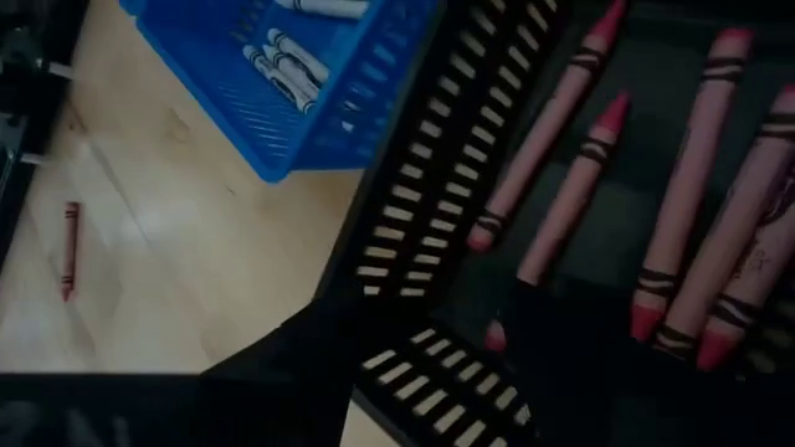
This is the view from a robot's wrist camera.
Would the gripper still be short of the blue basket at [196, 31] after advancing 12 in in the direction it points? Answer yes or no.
No.

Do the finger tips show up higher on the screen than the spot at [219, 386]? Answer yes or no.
Yes.

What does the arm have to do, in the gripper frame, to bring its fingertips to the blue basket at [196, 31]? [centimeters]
12.1 cm left, then 8.1 cm up, then 14.2 cm forward.

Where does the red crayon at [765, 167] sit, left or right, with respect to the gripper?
Right.

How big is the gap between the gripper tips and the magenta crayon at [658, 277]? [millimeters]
Approximately 61 mm.

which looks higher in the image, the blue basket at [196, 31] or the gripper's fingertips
The blue basket at [196, 31].

